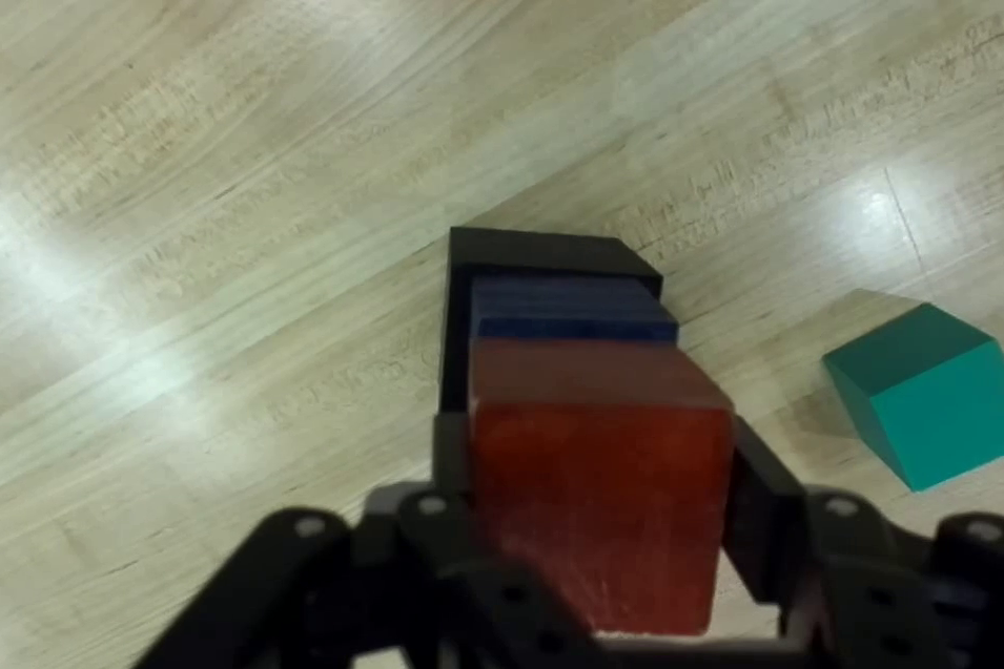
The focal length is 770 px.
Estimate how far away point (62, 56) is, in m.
0.28
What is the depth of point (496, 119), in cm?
28.8
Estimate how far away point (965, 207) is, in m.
0.29
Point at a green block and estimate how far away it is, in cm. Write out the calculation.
Pixel: (920, 374)
Edge pixels: (894, 319), (967, 470)
Size in the image = sqrt((967 - 894)**2 + (470 - 319)**2) = 168 px
Real size ~ 6.3 cm
Depth = focal length * real size / size in the image = 770 * 6.3 / 168 = 28.9 cm
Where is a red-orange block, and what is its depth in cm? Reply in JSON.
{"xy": [602, 413], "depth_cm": 14.4}
